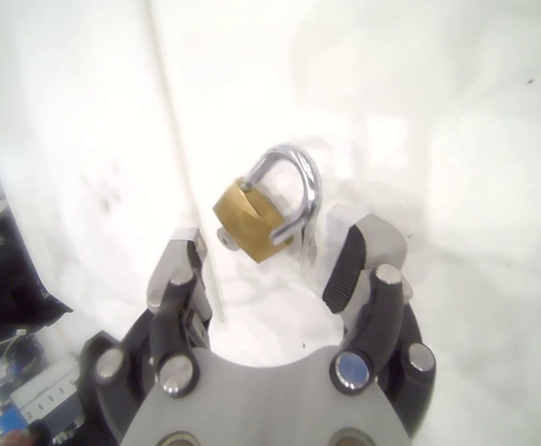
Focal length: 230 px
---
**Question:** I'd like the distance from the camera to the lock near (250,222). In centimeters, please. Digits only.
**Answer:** 12.9

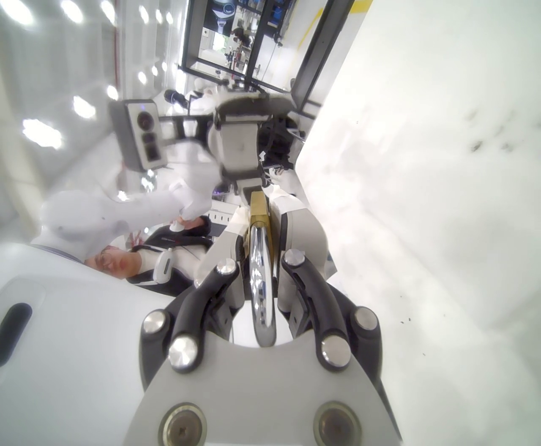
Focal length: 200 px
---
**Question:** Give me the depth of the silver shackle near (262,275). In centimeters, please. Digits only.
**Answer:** 8.4

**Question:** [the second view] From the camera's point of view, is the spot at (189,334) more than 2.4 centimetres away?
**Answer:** Yep.

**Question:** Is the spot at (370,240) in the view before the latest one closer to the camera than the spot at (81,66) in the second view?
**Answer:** Yep.

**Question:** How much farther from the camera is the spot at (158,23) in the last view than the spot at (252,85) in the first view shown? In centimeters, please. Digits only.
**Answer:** 384.7

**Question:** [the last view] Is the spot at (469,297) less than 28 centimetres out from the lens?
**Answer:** Yep.

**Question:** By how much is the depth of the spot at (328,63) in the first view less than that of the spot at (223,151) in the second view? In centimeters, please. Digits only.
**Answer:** 11.9

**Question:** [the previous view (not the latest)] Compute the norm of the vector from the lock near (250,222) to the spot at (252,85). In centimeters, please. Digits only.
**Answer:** 7.0

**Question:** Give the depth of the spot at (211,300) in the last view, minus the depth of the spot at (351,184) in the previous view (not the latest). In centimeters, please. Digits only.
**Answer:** -3.7

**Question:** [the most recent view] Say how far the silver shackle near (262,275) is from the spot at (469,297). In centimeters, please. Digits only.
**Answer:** 19.0

